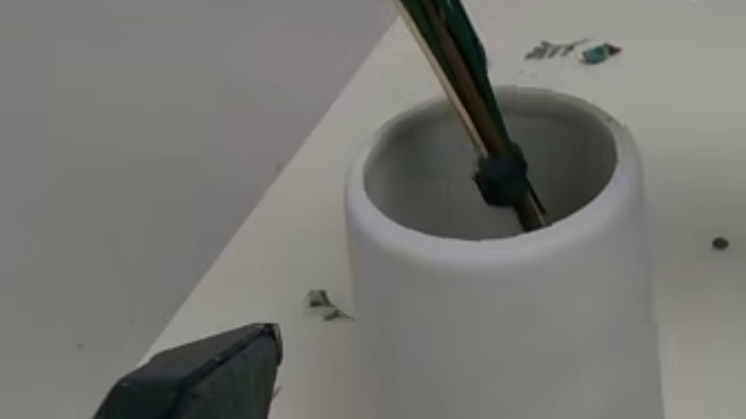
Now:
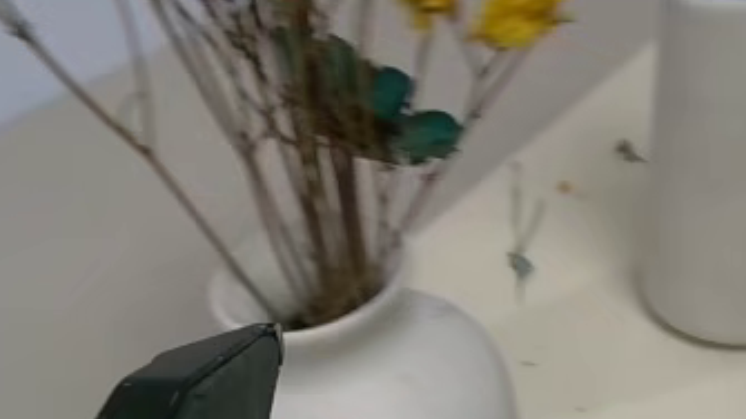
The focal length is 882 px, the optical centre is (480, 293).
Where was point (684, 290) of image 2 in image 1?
out of view
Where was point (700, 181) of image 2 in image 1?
out of view
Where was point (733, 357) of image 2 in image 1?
out of view
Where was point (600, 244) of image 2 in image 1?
out of view
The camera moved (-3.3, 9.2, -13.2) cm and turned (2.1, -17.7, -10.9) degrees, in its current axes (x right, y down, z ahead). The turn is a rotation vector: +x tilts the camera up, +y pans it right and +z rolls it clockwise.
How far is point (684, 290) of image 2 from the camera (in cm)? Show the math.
Match in image 1: out of view, so can't triangulate
Estimated depth ≈ 33.3 cm
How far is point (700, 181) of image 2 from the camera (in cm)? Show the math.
Match in image 1: out of view, so can't triangulate
Estimated depth ≈ 30.6 cm
